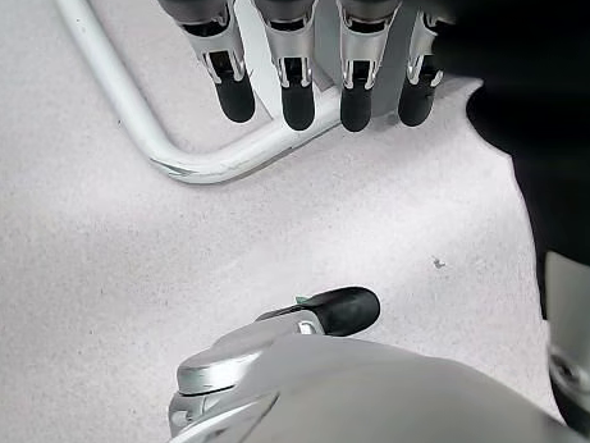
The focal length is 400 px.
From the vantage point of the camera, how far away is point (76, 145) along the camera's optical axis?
2.052 feet

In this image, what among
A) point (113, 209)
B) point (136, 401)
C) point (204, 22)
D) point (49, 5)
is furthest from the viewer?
point (49, 5)

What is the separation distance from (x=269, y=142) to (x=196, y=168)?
0.342 feet

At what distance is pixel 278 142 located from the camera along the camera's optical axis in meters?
0.569

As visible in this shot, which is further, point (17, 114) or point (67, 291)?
point (17, 114)

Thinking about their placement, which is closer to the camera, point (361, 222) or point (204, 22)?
point (204, 22)

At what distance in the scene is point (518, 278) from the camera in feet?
1.712

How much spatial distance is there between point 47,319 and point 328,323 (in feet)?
1.223

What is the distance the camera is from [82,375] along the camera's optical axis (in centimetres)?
54.5

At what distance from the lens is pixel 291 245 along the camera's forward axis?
0.564 meters

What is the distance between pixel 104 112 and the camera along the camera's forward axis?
635 millimetres

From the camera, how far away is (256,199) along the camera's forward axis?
58.6 centimetres

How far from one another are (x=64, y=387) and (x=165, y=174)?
30.8 centimetres

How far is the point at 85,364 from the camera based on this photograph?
1.798 feet

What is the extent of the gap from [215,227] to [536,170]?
54.0cm

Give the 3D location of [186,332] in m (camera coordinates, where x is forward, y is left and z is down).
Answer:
(0.547, 0.143, 0.148)

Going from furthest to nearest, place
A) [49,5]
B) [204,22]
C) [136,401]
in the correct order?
[49,5] → [136,401] → [204,22]

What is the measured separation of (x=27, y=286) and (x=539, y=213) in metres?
0.659

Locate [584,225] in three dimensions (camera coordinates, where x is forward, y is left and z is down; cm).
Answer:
(6.0, -4.6, 0.1)

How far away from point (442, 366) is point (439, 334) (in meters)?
0.396

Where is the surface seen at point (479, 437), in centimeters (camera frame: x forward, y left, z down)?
(9.6, -4.7, 5.6)

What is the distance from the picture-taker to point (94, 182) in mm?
610

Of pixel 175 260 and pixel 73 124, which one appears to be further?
pixel 73 124
